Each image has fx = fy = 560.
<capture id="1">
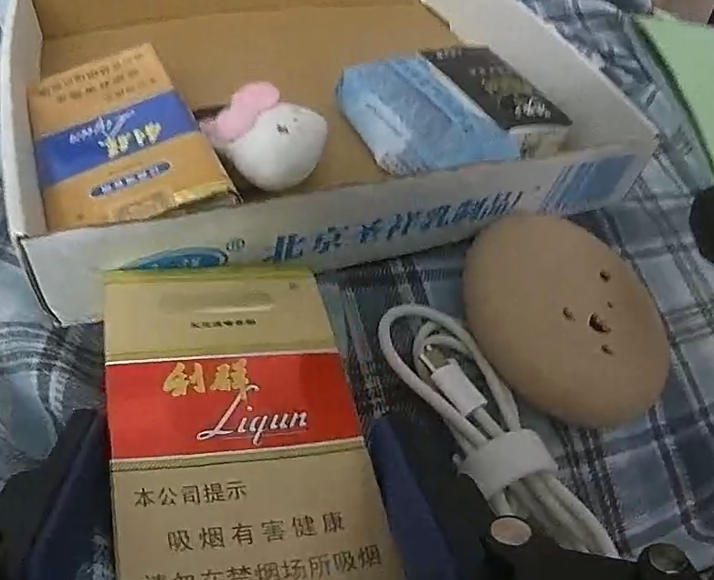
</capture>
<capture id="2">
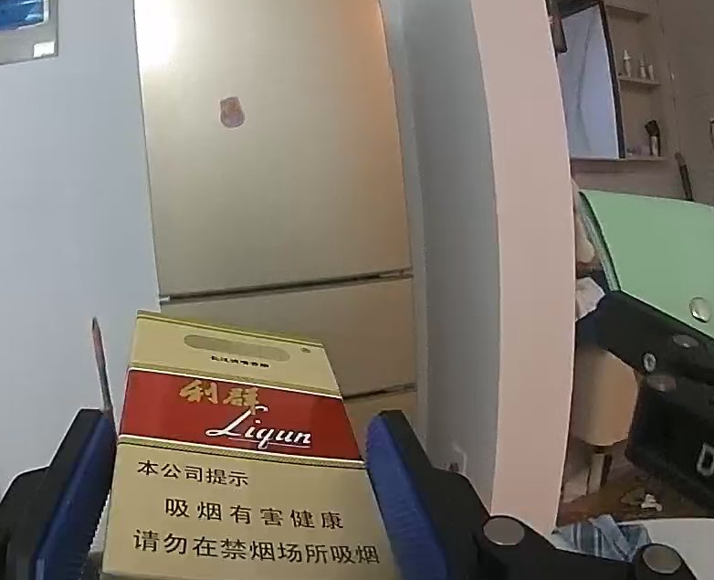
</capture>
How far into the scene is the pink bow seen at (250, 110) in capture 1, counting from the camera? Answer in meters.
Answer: 0.179m.
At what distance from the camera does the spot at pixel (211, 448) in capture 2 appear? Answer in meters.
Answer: 0.113m.
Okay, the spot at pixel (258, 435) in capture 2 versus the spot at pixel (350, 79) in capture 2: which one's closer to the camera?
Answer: The spot at pixel (258, 435) in capture 2.
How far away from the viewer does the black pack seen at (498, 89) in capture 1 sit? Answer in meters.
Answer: 0.229m.
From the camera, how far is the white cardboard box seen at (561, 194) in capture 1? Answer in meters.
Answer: 0.200m.
